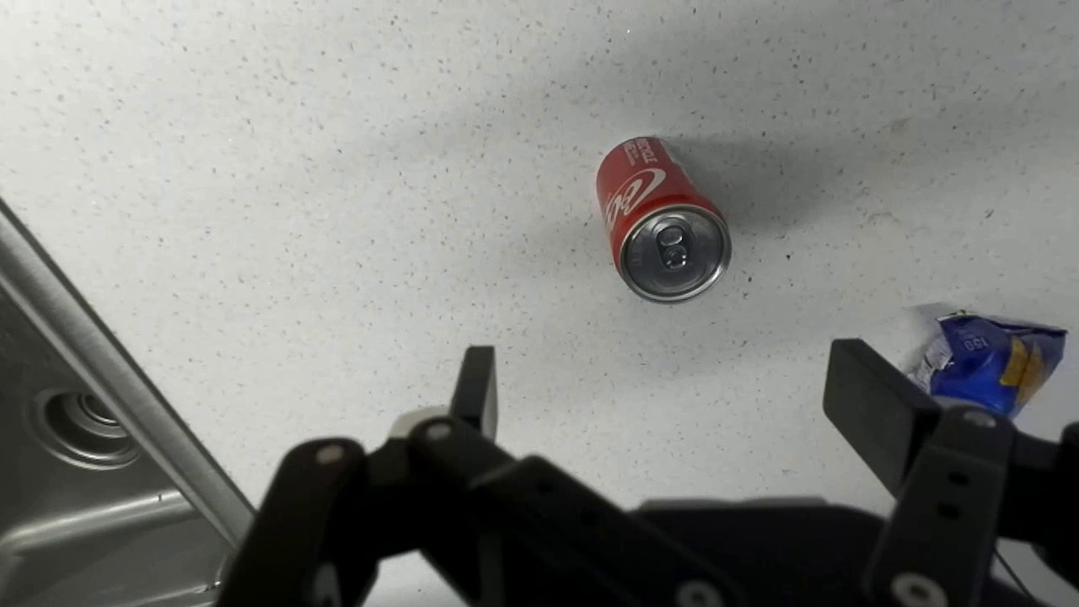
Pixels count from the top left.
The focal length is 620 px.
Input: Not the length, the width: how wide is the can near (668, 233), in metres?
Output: 0.048 metres.
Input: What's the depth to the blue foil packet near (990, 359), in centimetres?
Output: 37.7 centimetres.
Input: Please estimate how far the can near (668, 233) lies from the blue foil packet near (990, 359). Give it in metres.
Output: 0.246 metres.
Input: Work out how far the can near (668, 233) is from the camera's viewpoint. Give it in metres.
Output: 0.279 metres.
